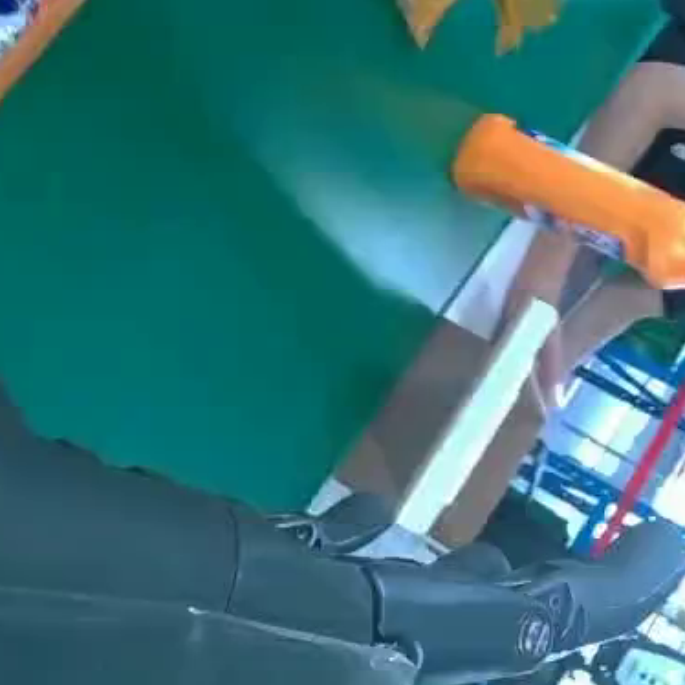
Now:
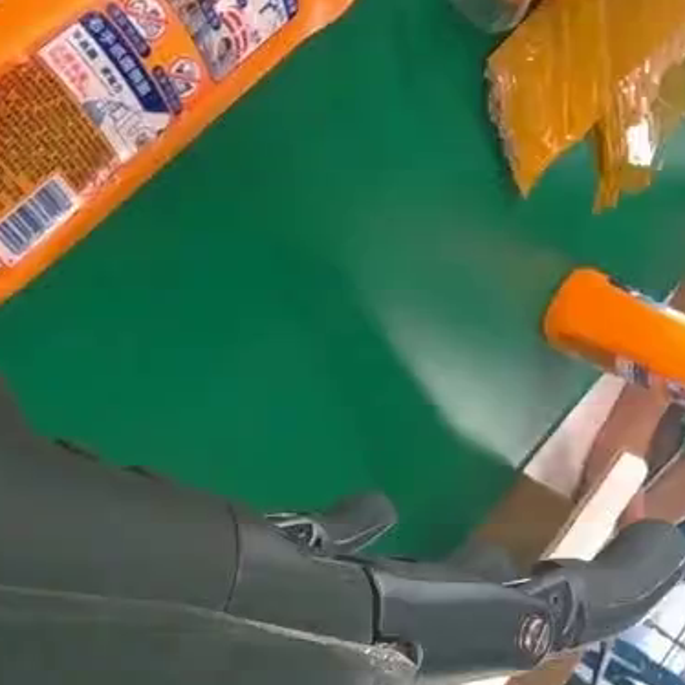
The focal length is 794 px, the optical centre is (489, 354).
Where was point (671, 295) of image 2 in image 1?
[580, 129]
